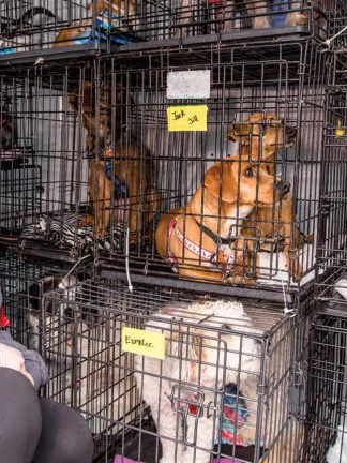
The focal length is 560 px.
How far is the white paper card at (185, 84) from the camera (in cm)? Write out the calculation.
Endpoints: (166, 83), (210, 83)
Physical size: about 15.9 cm
Size in pixels = 210 - 166 = 44 px
Depth = focal length * physical size / size in pixels = 560 * 15.9 / 44 = 202.4 cm
